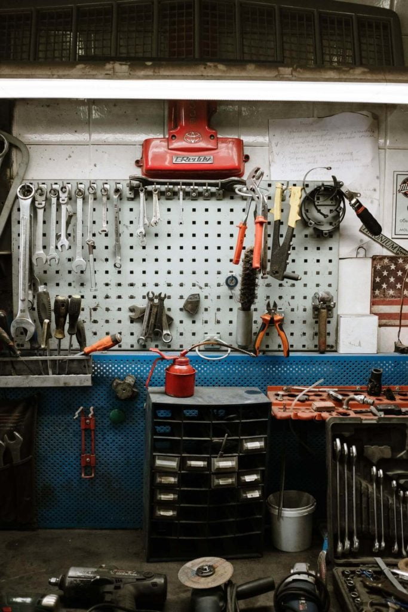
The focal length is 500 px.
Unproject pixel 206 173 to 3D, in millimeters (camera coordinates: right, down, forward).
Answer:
(15, -647, 2449)

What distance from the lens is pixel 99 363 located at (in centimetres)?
238

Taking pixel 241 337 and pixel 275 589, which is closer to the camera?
pixel 275 589

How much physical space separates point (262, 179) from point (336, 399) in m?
1.12

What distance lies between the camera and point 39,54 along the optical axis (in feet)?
7.91

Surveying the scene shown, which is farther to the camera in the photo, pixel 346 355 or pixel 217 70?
pixel 346 355

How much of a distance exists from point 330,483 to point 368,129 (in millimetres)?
1694

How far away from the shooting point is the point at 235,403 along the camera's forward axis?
2.06 meters

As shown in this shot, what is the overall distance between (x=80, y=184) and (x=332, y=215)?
1240 mm

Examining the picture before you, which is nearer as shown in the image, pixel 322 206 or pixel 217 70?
pixel 217 70

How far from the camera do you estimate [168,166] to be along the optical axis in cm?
238

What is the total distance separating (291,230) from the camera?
2350mm

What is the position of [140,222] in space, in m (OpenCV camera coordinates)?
(-0.31, -0.40, 2.43)

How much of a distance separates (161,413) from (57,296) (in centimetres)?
76

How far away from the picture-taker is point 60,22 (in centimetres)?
241

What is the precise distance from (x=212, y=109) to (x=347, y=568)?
2.09 m

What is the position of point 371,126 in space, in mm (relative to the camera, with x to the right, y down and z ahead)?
(836, -897, 2504)

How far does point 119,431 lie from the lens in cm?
242

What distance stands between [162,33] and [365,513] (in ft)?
7.68

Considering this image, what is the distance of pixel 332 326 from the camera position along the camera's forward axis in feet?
8.31

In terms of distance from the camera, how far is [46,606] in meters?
1.69
